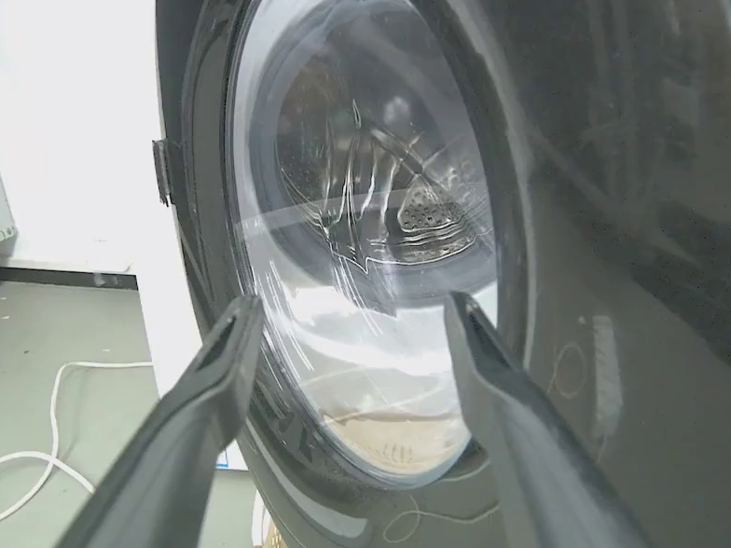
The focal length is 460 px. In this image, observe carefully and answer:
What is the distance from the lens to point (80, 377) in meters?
0.867

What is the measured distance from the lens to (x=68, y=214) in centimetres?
109.6

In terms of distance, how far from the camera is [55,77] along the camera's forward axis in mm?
950

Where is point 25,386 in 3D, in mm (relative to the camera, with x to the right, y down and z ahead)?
(-643, 213, 840)

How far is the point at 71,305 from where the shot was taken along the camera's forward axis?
3.618ft

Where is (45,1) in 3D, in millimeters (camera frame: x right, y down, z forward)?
(-638, -544, 883)

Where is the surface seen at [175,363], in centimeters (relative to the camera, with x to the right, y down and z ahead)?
(-23.9, 11.2, 56.8)

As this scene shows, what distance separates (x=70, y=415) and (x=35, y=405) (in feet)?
0.262

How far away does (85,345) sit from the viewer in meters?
0.960

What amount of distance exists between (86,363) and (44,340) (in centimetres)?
14.9

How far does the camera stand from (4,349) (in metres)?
0.942

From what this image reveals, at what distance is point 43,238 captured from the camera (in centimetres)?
112.7

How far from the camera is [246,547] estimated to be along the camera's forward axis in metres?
0.582

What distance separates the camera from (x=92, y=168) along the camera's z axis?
1041mm
